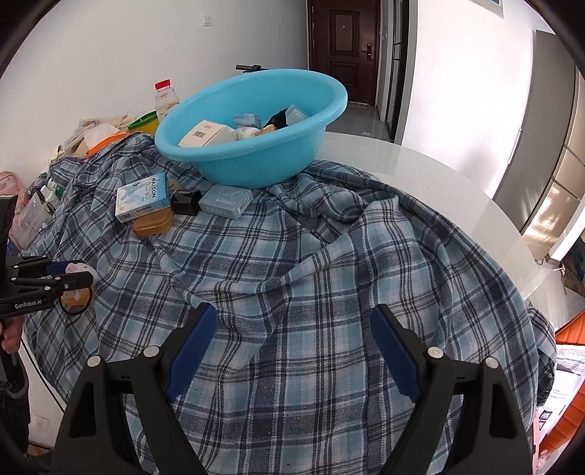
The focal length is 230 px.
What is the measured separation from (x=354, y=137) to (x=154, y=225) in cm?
46.7

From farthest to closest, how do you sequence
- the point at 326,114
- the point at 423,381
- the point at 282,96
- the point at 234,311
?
the point at 282,96 > the point at 326,114 > the point at 234,311 > the point at 423,381

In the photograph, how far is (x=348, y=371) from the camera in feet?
0.529

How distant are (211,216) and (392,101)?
3021 mm

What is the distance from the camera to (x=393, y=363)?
0.078 meters

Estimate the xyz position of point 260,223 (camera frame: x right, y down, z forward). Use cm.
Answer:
(-4.0, -2.8, 28.4)

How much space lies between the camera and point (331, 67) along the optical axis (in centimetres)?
299.0

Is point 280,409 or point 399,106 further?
point 399,106

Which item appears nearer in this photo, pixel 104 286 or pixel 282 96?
pixel 104 286

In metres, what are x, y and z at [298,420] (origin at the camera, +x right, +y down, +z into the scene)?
(0.006, 0.139, 0.139)

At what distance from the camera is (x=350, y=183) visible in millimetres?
300

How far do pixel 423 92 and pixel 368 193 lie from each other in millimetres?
1382

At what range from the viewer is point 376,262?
0.217 meters

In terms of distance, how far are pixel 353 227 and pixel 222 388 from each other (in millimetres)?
195

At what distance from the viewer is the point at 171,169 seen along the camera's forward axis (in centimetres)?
37.3

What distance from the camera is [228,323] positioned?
17.6 cm

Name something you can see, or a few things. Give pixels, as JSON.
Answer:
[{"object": "bunny", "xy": [79, 268]}]

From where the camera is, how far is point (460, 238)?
0.203m
